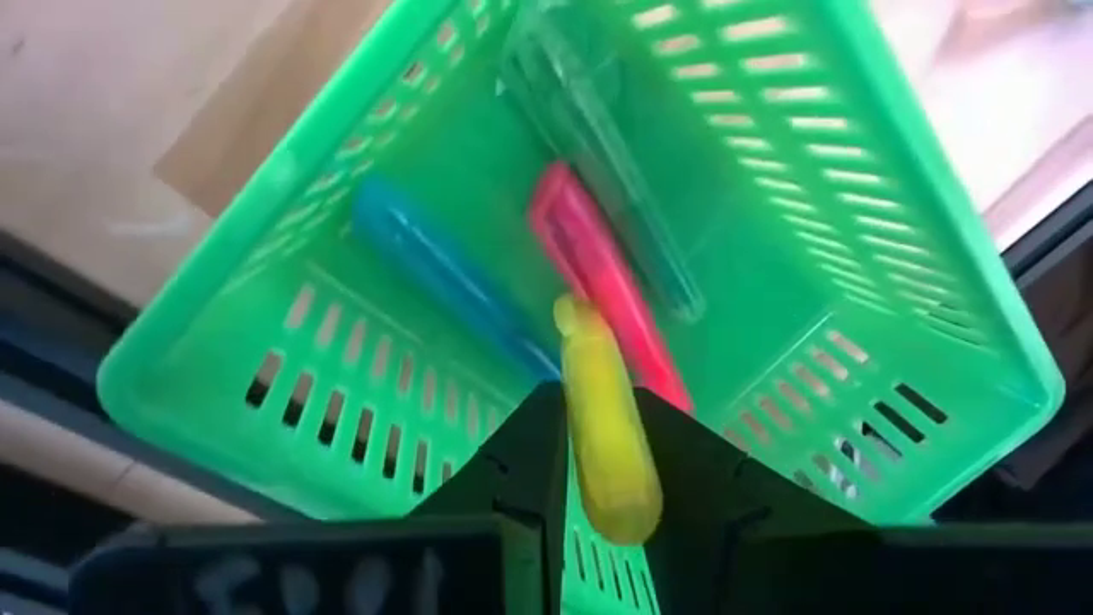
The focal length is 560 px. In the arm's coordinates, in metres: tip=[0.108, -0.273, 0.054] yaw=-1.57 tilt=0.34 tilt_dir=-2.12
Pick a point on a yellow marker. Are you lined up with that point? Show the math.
Yellow marker: at (608, 419)
Spot straight below the gripper: (547, 314)
Error right in the image ≈ -0.007 m (measured in the arm's xy plane; from this camera angle, the point appears right of the landing spot)
Error up in the image ≈ 0.014 m (measured in the arm's xy plane; from this camera angle, the point appears below the landing spot)
Image right, in the arm's axes = (cos(yaw), sin(yaw)) = (cos(-1.57), sin(-1.57)) = (0.001, -1.000)
Image up, in the arm's axes = (-sin(yaw), cos(yaw)) = (1.000, 0.001)
Move = error right × image right + error up × image up = -0.007 × (0.001, -1.000) + 0.014 × (1.000, 0.001) = (0.014, 0.007) m
Goal = tip + move = (0.108, -0.273) + (0.014, 0.007) = (0.122, -0.266) m
Distance to move = √(0.014² + 0.007²) = 0.016 m
Lined up (within 0.02 m)? 0.016 < 0.02, so yes
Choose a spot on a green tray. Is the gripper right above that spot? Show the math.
Green tray: at (820, 188)
Spot straight below the gripper: (547, 314)
Error right in the image ≈ 0.051 m
Error up in the image ≈ 0.036 m
Image right, in the arm's axes = (cos(yaw), sin(yaw)) = (cos(-1.57), sin(-1.57)) = (0.001, -1.000)
Image up, in the arm's axes = (-sin(yaw), cos(yaw)) = (1.000, 0.001)
Move = error right × image right + error up × image up = 0.051 × (0.001, -1.000) + 0.036 × (1.000, 0.001) = (0.036, -0.051) m
Goal = tip + move = (0.108, -0.273) + (0.036, -0.051) = (0.144, -0.324) m
Distance to move = √(0.036² + (-0.051)²) = 0.062 m
Lined up (within 0.02 m)? 0.062 ≥ 0.02, so no
